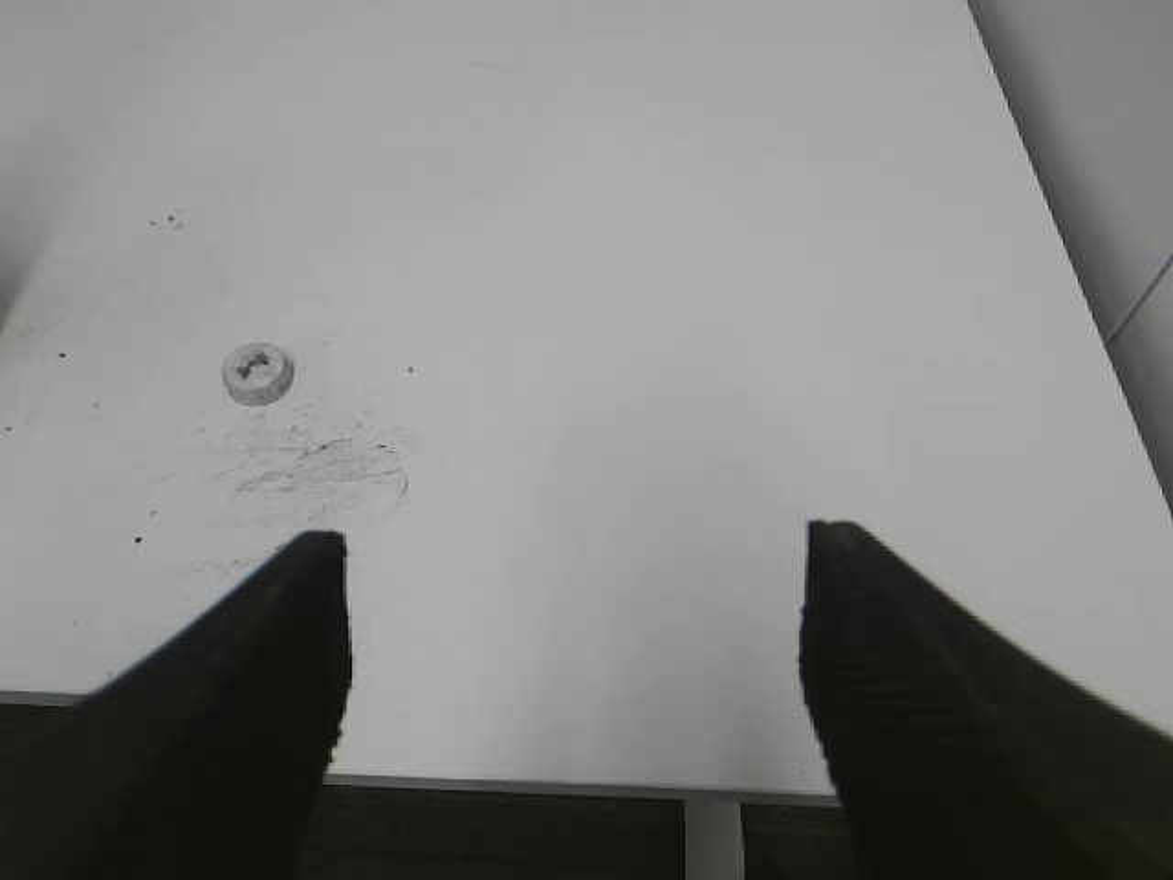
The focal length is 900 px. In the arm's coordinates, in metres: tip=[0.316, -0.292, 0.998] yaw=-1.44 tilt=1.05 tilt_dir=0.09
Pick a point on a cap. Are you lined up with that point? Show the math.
Cap: pixel (257, 373)
Going straight down, the gripper lands at: (526, 877)
Error right in the picture ≈ -0.128 m
Error up in the picture ≈ 0.209 m
Picture right, in the arm's axes = (cos(yaw), sin(yaw)) = (cos(-1.44), sin(-1.44)) = (0.130, -0.991)
Picture up, in the arm's axes = (-sin(yaw), cos(yaw)) = (0.991, 0.130)
Move = error right × picture right + error up × picture up = -0.128 × (0.130, -0.991) + 0.209 × (0.991, 0.130) = (0.190, 0.154) m
Target = tip + move = (0.316, -0.292) + (0.190, 0.154) = (0.506, -0.138) m
Distance to move = √(0.190² + 0.154²) = 0.245 m
Lined up (within 0.02 m)? 0.245 ≥ 0.02, so no
